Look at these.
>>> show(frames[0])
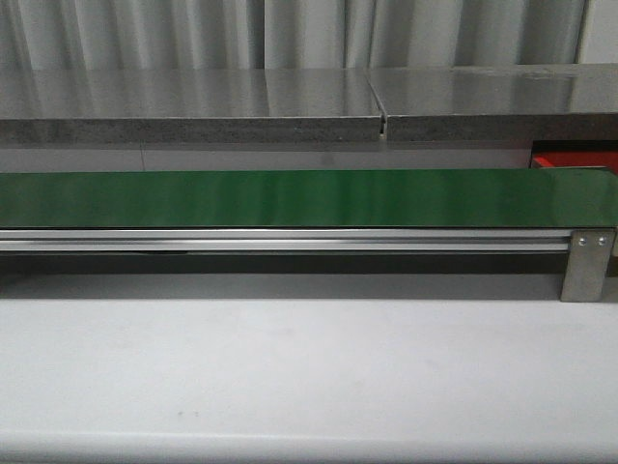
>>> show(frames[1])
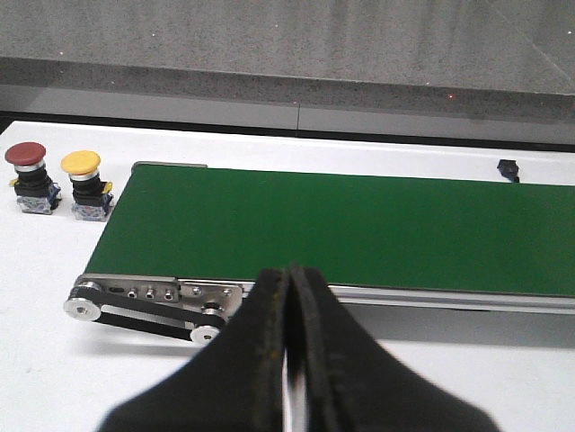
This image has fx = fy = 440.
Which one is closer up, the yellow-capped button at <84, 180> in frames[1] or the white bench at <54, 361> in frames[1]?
the white bench

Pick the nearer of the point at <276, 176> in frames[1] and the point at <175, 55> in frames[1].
the point at <276, 176> in frames[1]

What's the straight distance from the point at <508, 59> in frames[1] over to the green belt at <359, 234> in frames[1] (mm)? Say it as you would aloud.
four hundred forty-three millimetres

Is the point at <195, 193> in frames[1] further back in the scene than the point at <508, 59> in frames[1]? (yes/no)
no

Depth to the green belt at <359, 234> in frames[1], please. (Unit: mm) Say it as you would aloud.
four hundred eight millimetres

